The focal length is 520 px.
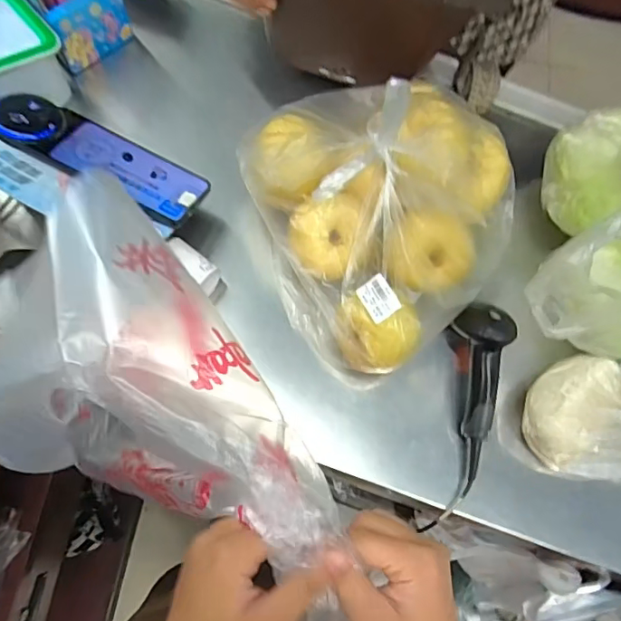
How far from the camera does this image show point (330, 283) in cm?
55.9

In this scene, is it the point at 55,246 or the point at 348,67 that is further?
the point at 348,67

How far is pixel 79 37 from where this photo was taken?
0.656 m

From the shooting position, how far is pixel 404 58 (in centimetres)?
63.2

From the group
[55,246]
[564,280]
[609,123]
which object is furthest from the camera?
[609,123]

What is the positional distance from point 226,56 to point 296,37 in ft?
0.367

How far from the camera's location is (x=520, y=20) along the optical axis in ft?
2.610

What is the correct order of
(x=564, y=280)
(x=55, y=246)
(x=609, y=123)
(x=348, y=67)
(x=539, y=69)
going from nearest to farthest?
(x=55, y=246) → (x=564, y=280) → (x=609, y=123) → (x=348, y=67) → (x=539, y=69)

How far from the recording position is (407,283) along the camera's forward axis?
516 millimetres

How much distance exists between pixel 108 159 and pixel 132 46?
19.4cm

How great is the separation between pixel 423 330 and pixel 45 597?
0.726 metres

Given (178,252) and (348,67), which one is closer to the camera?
(178,252)

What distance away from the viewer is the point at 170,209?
56.5 centimetres

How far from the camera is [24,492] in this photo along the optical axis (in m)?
0.674

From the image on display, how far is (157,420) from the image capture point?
27.6 cm

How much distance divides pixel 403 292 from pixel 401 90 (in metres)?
0.168

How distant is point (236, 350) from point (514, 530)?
44.3cm

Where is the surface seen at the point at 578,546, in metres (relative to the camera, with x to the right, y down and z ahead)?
(0.304, 0.271, 0.560)

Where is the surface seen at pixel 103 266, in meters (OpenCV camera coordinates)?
(-0.123, -0.022, 0.317)

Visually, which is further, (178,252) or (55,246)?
(178,252)

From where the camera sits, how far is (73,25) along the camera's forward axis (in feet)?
2.090

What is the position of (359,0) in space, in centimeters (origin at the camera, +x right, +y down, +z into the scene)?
(4.7, -29.5, 58.9)

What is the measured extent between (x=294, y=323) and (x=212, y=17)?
1.428 feet
